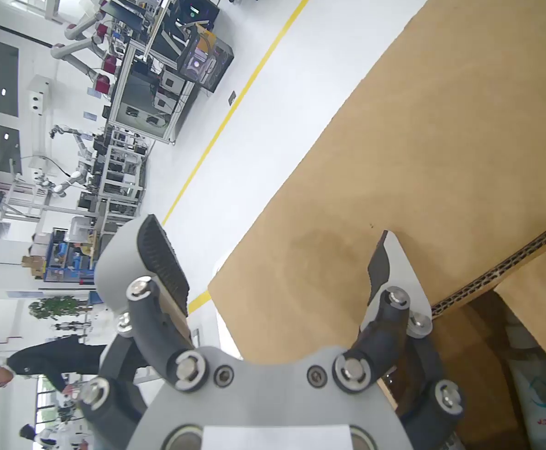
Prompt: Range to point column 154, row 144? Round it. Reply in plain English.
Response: The distance between the lens and point column 154, row 144 is 426 centimeters.

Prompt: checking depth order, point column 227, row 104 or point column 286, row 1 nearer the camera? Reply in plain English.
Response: Looking at point column 227, row 104 and point column 286, row 1, what sits nearer the lens is point column 286, row 1.

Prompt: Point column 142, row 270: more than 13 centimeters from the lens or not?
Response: No.

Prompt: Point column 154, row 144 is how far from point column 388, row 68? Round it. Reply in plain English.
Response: Straight-line distance, point column 388, row 68 to point column 154, row 144: 502 centimeters.

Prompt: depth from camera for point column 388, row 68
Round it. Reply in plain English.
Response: The z-distance from the camera to point column 388, row 68 is 14 centimeters.

